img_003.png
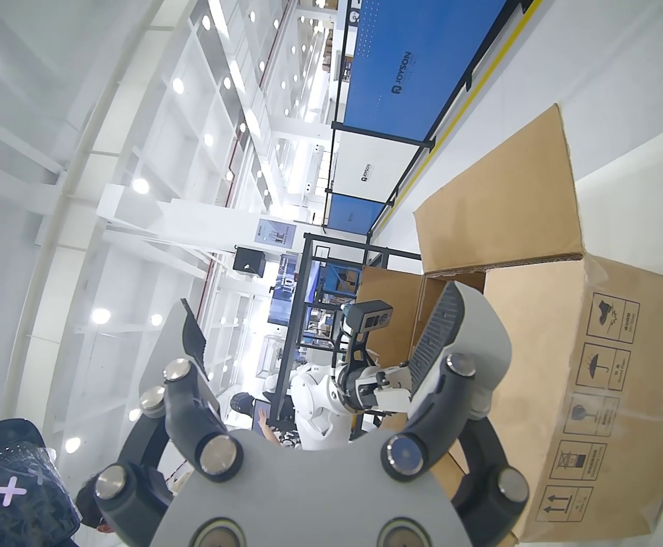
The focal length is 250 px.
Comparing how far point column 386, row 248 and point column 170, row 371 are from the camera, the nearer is point column 170, row 371.
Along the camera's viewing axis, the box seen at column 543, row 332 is 0.20m out.
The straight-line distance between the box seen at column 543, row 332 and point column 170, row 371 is 0.26m.
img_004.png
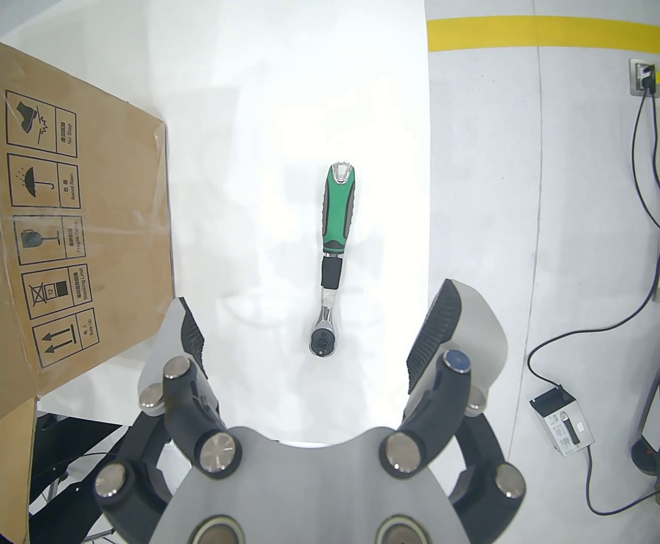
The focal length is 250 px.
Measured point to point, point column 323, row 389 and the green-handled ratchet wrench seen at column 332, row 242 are 0.18m apart.
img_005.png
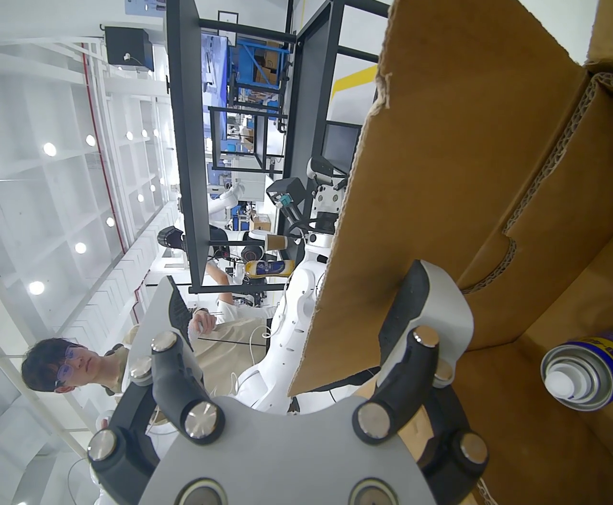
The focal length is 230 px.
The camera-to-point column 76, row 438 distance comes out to 3.06m.
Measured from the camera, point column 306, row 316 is 0.40m away.
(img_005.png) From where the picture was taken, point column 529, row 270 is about 0.16m away.
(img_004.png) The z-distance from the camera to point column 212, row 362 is 0.33m.
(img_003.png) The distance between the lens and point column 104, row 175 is 2.82m.
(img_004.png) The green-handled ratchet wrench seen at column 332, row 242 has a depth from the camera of 0.25m.
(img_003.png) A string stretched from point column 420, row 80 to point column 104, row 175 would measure 3.58m.
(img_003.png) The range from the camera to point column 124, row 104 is 2.85m.
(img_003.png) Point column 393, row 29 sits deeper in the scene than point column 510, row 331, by 1.51m.
